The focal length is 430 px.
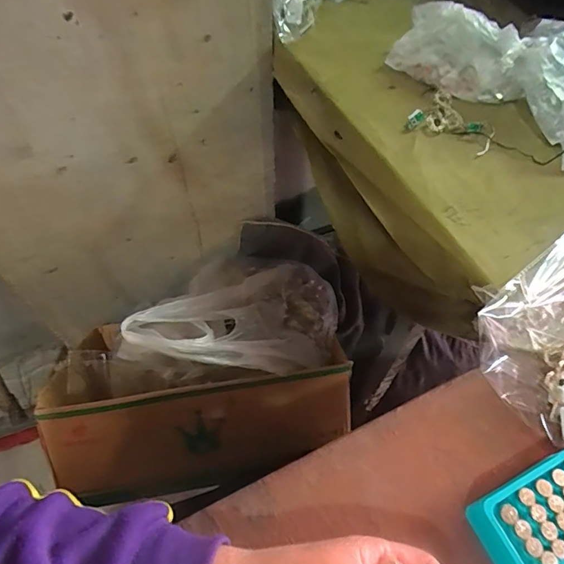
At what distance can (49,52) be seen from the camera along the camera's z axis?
0.481 meters

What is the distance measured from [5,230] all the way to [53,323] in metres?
0.233

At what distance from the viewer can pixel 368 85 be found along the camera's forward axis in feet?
1.848

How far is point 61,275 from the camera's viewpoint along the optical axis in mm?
711

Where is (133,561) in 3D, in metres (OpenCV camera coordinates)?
(-0.088, 0.166, 0.257)

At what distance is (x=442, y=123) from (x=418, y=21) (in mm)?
177

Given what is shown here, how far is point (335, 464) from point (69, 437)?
41.2cm

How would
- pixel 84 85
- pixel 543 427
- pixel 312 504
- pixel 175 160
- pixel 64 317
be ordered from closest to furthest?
pixel 312 504, pixel 543 427, pixel 84 85, pixel 175 160, pixel 64 317

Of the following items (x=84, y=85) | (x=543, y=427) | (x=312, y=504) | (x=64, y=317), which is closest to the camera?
(x=312, y=504)

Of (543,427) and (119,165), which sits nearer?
(543,427)

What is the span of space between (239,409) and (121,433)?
15.8 cm

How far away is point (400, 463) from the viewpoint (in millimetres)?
320

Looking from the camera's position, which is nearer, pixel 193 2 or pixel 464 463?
pixel 464 463

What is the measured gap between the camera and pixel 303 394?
0.616 m

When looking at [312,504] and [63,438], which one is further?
[63,438]

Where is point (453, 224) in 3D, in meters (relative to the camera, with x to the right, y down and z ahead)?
(0.169, -0.056, 0.418)

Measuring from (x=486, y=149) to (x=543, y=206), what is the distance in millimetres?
98

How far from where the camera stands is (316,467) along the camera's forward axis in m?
0.321

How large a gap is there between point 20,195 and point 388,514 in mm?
577

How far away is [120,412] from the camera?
1.898 ft

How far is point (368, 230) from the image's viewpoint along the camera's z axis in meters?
0.577

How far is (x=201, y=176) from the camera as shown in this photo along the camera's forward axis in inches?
28.07

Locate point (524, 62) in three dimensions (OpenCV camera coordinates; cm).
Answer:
(28.6, -25.7, 50.0)
